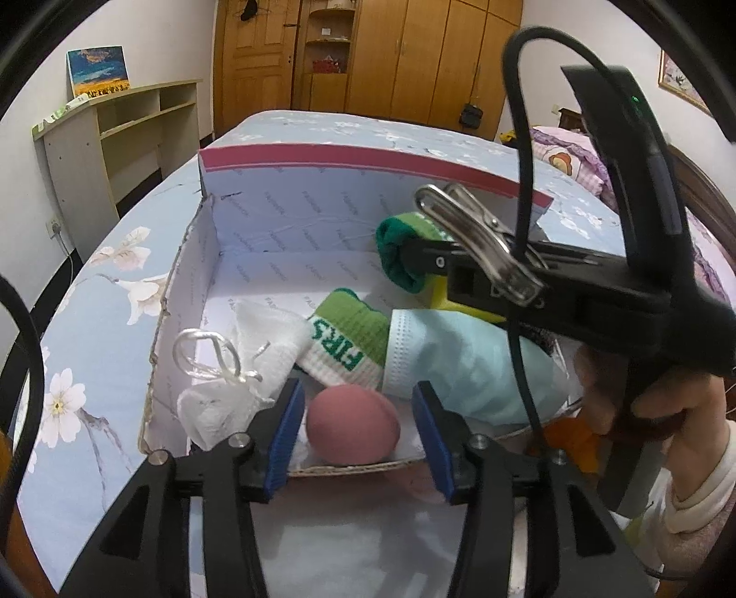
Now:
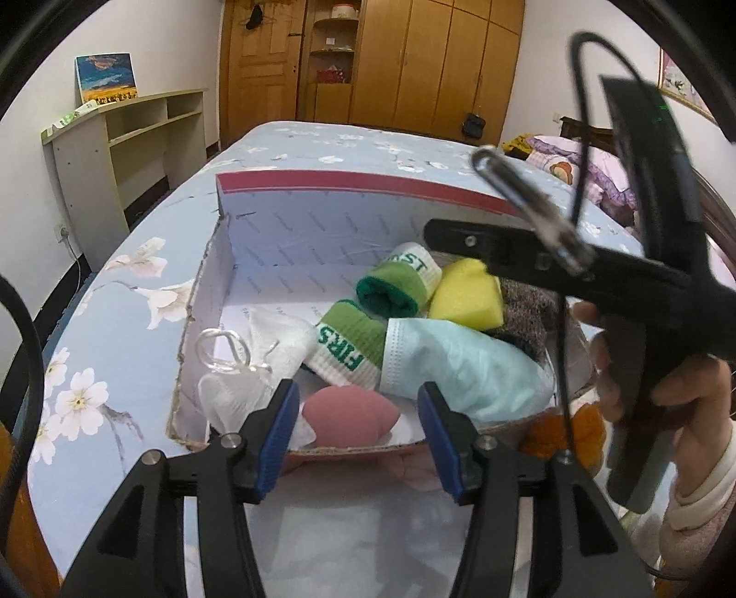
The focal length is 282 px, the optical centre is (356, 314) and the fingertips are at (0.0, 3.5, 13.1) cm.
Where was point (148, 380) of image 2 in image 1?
[128, 381]
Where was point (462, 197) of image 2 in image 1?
[471, 176]
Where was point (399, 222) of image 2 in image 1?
[401, 204]
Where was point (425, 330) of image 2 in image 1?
[433, 323]
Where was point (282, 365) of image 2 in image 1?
[273, 369]
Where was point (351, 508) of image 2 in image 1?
[354, 523]
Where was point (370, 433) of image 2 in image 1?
[374, 445]
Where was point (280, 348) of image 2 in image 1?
[271, 350]
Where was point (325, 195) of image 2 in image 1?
[320, 172]
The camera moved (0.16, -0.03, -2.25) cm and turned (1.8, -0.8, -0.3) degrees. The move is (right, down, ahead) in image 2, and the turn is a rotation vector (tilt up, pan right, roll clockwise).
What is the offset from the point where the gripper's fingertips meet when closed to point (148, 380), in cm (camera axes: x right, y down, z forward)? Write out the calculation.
Match in image 1: (128, 381)
Lens distortion: too large to triangulate
Estimated depth ≈ 15.3 cm
Right of the camera ≈ -14.4 cm
Down from the camera ≈ 4.6 cm
From the fingertips = (right, down, depth) - fingertips = (-14.4, 4.6, 15.3) - (0.0, 3.5, 13.1) = (-14.4, 1.1, 2.2) cm
Is that point where the fingertips would close? no
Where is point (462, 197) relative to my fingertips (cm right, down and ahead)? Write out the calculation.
Match in image 1: (471, 176)
Lens distortion: too large to triangulate
Estimated depth ≈ 20.0 cm
Right of the camera ≈ 8.6 cm
Down from the camera ≈ -9.4 cm
From the fingertips = (right, down, depth) - fingertips = (8.6, -9.4, 20.0) - (0.0, 3.5, 13.1) = (8.6, -12.9, 6.9) cm
Is that point where the fingertips would close? no
